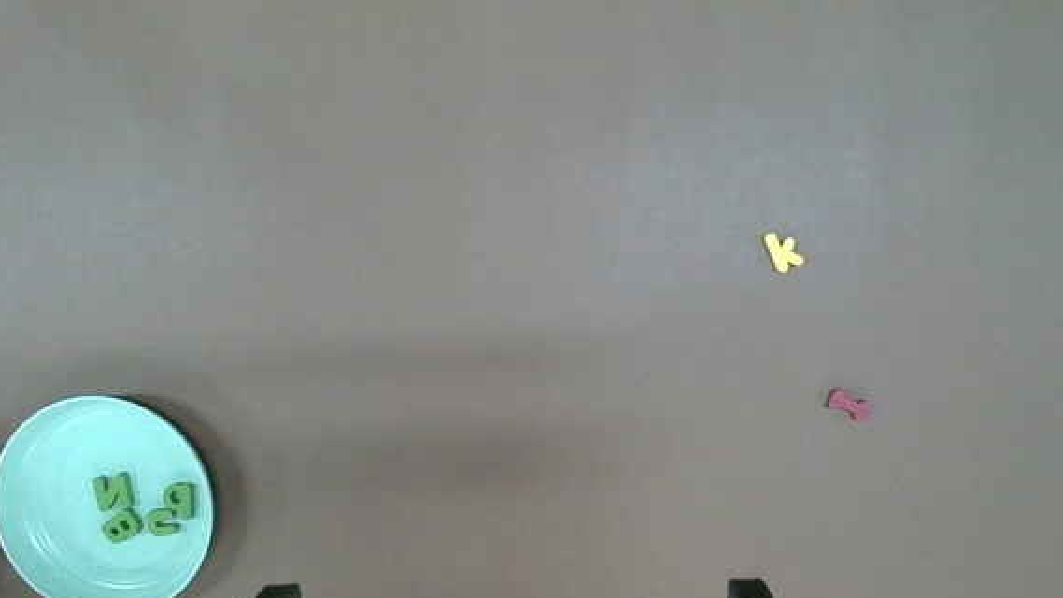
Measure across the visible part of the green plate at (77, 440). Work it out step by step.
Real span ≈ 19.9 cm
Edges: (0, 455), (204, 557)
Span in the image = √((204 - 0)² + (557 - 455)²) = 228 px
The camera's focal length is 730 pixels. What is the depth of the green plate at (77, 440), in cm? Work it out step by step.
Distance from the camera = focal length · real span / span in the image = 730 · 19.9 / 228 = 63.7 cm
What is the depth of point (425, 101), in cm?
59.8
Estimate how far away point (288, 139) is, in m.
0.608
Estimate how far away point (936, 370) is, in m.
0.593
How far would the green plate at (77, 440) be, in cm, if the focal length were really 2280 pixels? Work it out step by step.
Distance from the camera = focal length · real span / span in the image = 2280 · 19.9 / 228 = 199.0 cm
